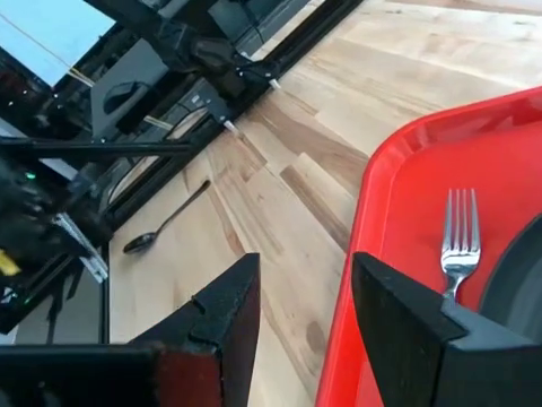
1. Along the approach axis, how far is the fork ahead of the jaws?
Roughly 15.9 cm ahead of the tips.
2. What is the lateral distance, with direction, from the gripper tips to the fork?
About 13.3 cm to the right.
